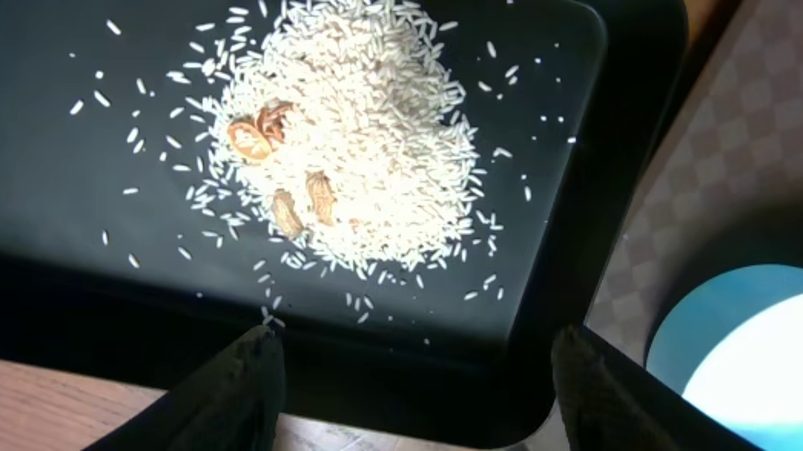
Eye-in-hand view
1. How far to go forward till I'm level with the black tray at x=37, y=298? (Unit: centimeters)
9.0
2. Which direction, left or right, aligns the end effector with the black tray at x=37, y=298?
left
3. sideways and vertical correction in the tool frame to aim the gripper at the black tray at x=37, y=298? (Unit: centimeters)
left 15.6, down 6.3
